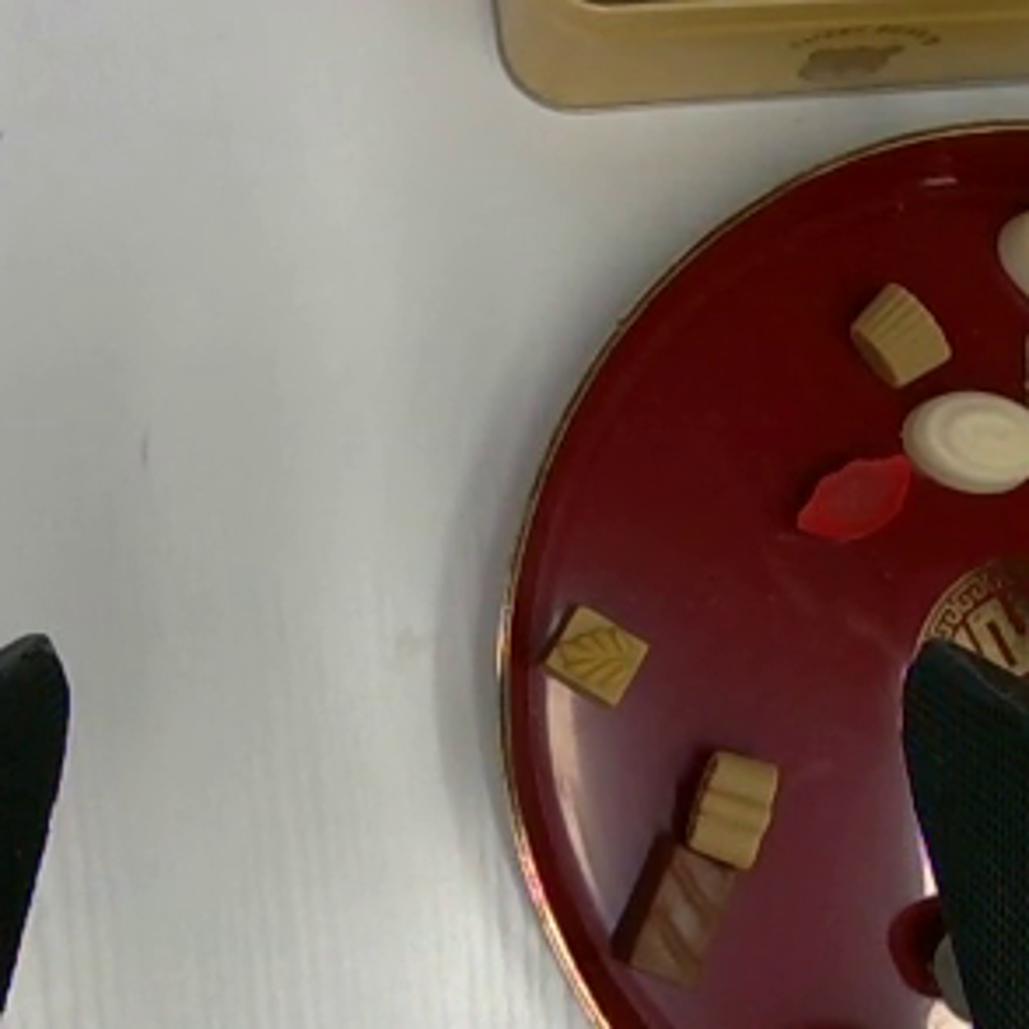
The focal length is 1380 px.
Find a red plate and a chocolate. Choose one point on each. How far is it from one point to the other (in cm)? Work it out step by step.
Red plate: pixel (565, 495), depth ≈ 35.9 cm
Chocolate: pixel (978, 435), depth ≈ 36.8 cm
Gap in the image plane ≈ 11.2 cm
Depth gap = 36.8 - 35.9 = 0.9 cm
Distance = √(gap in the image plane² + depth gap²) = √(11.2² + 0.9²) = 11.2 cm
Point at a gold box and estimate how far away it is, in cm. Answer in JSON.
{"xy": [792, 40], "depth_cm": 35.0}
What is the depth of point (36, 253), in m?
0.360
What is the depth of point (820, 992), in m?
0.357
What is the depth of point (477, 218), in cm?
37.4
